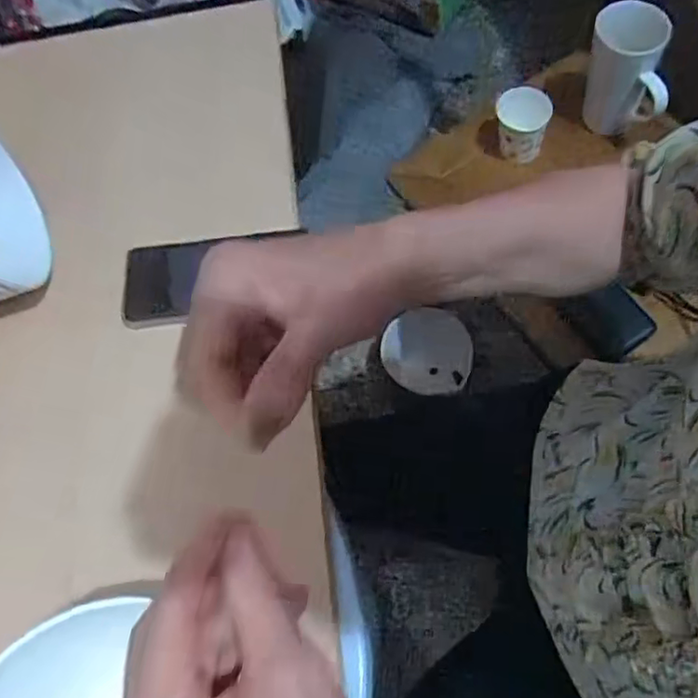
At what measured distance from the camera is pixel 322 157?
1363mm

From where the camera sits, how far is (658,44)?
2.242 ft

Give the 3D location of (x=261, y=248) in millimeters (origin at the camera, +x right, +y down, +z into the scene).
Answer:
(-35, -45, 278)

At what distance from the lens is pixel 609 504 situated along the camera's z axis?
0.385 meters

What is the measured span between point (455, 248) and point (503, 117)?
1.681 ft

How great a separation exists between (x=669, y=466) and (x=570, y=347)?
34.4 centimetres

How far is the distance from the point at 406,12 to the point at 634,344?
129.8 cm

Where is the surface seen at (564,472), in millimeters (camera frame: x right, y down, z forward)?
(169, 96, 436)

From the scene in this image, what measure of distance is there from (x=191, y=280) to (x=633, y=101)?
0.605 meters

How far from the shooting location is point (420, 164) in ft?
2.703

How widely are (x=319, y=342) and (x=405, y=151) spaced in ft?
4.358

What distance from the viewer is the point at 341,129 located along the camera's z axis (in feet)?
4.381

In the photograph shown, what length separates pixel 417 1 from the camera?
1539 millimetres

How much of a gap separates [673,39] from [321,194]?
33.99 inches

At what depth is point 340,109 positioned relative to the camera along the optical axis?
1.323 m

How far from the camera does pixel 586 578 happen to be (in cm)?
37.7

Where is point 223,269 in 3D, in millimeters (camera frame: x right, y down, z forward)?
(-50, -33, 268)

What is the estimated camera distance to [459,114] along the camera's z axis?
154.4 centimetres

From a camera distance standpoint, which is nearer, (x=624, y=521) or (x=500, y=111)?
(x=624, y=521)
